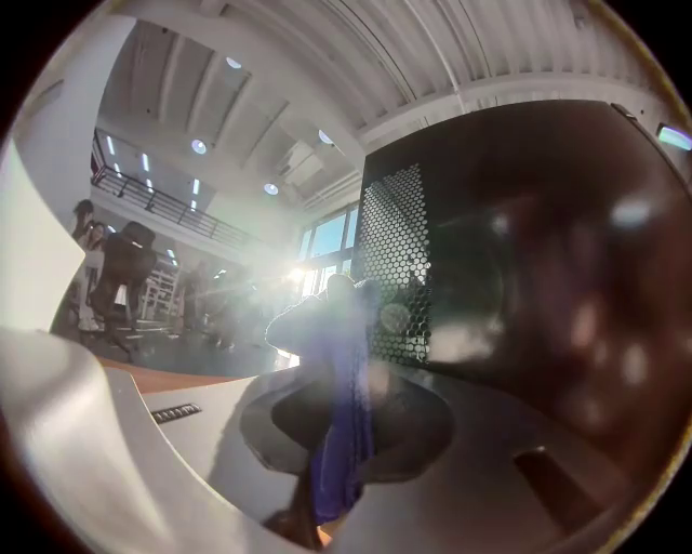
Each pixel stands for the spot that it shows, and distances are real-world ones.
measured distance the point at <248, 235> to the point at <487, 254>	6.95 m
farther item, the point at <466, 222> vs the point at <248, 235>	the point at <248, 235>
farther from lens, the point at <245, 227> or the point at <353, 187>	the point at <245, 227>
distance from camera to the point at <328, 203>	5.31 m
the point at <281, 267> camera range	6.29 m
